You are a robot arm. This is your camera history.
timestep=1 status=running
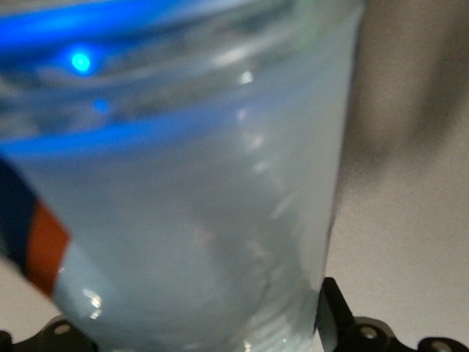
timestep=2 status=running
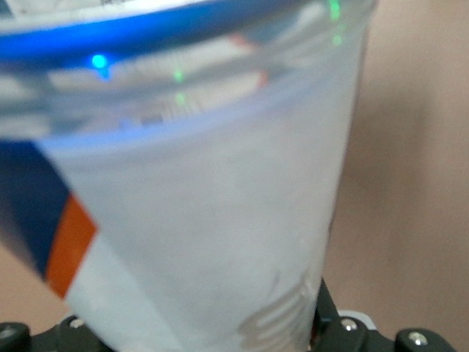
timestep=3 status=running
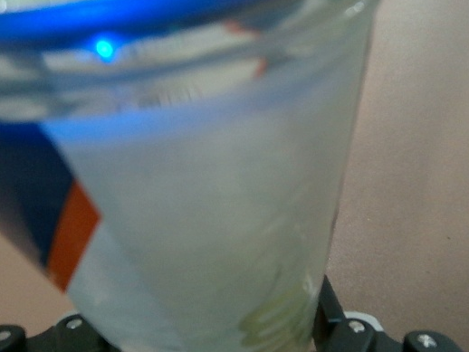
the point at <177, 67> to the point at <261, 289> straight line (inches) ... 3.3
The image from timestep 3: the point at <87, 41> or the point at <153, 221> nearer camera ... point at <153, 221>
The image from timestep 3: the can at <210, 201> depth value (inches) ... 2.8
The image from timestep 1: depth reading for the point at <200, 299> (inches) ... 5.8
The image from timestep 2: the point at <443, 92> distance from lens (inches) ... 16.7
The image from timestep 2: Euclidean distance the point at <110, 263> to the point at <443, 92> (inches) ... 18.6
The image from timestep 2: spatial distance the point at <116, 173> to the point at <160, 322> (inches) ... 1.3
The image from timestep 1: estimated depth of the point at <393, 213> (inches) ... 6.0
